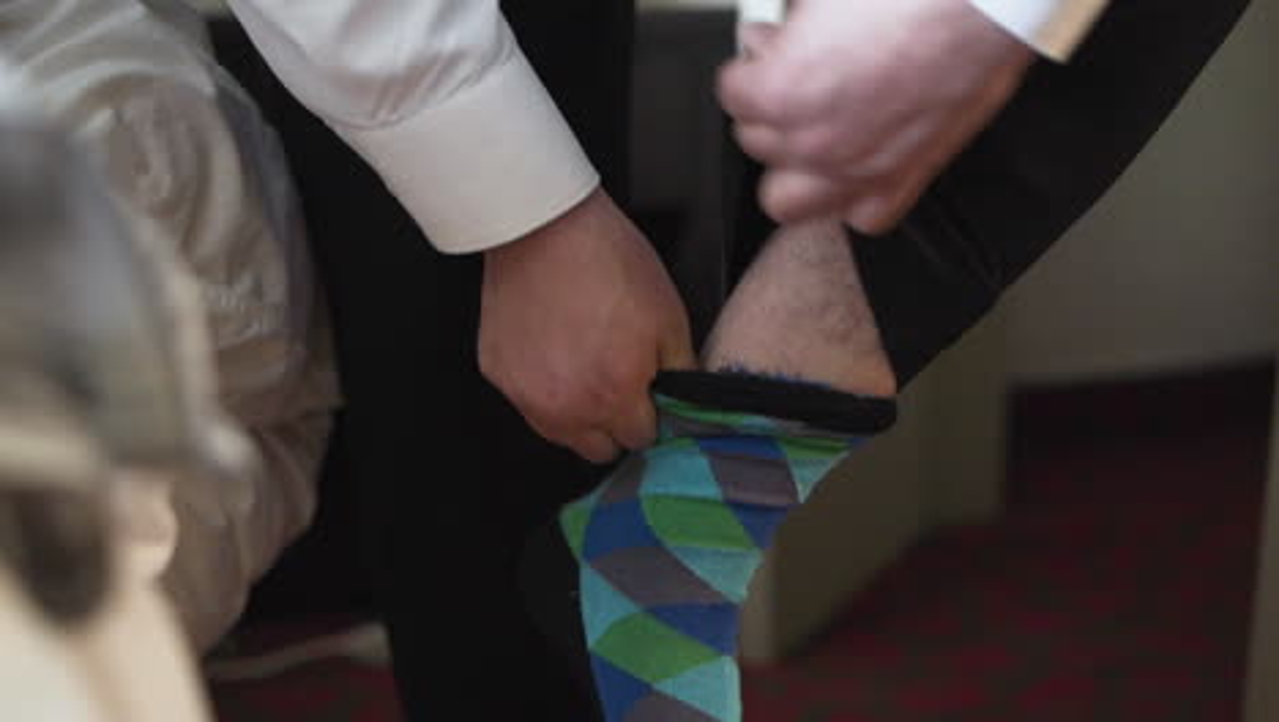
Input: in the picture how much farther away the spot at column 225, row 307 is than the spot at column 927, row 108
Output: 16.3 centimeters.
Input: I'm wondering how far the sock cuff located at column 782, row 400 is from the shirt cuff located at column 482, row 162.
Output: 17.2 centimeters.
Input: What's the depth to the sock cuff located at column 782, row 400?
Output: 104.1 centimeters.
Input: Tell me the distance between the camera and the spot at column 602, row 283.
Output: 109.5 centimeters.
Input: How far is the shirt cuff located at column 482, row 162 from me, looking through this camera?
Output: 106.5 centimeters.
